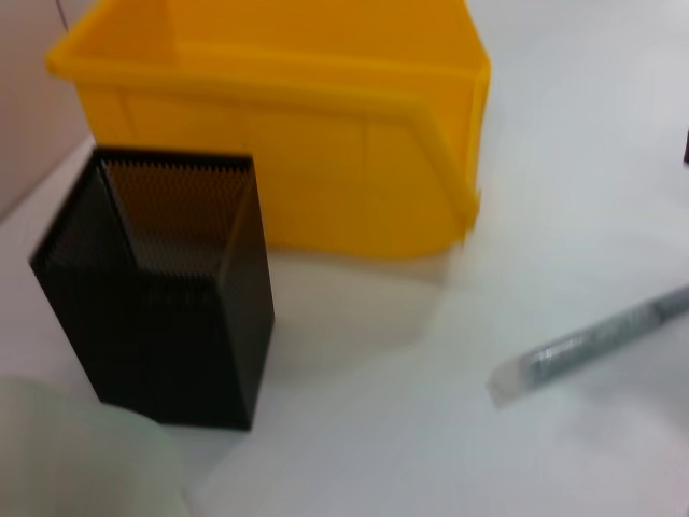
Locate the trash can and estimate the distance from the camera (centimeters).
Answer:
(292, 129), 32.8 centimeters

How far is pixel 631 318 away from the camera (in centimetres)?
35.8

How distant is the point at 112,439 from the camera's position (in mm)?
267

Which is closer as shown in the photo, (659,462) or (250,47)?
(659,462)

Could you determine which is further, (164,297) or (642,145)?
(642,145)

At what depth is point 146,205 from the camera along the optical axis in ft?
1.026

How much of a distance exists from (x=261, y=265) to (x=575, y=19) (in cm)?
45.4

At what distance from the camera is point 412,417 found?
0.327 meters

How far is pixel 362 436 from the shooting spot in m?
0.319

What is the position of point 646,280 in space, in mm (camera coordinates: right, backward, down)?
(182, -390, 11)

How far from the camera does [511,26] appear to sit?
603 mm

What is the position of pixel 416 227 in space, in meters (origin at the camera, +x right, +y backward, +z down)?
(0.044, -0.365, -0.019)

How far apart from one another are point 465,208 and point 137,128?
17.8cm

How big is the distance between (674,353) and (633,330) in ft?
0.079

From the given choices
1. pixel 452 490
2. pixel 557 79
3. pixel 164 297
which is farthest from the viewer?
pixel 557 79

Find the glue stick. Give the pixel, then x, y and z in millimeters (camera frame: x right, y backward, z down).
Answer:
(593, 345), at (135, -348, 44)

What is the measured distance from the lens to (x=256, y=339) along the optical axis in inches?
12.36

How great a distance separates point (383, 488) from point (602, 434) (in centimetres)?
11.0

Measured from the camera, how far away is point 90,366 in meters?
0.289
